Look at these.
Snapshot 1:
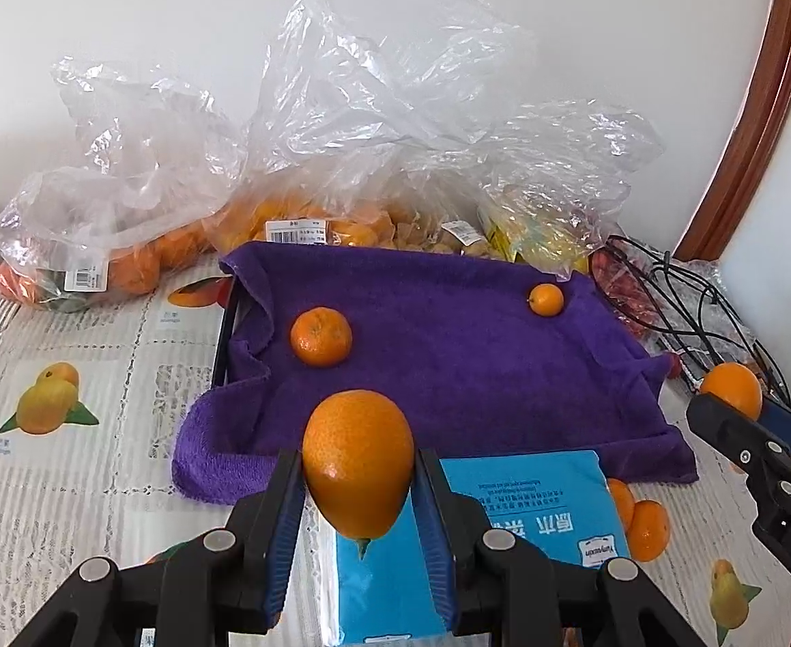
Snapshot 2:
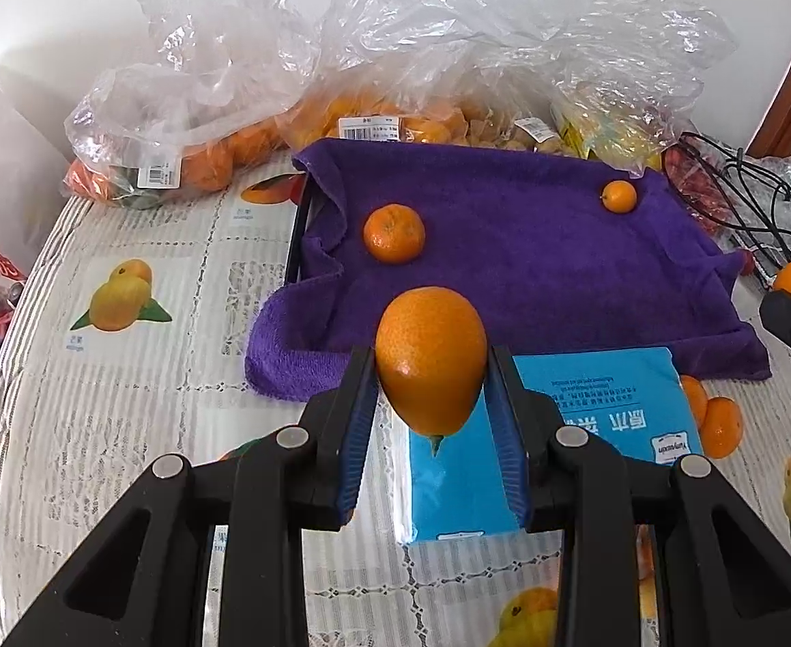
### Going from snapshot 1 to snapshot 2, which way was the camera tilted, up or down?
down

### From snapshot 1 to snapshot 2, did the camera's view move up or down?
down

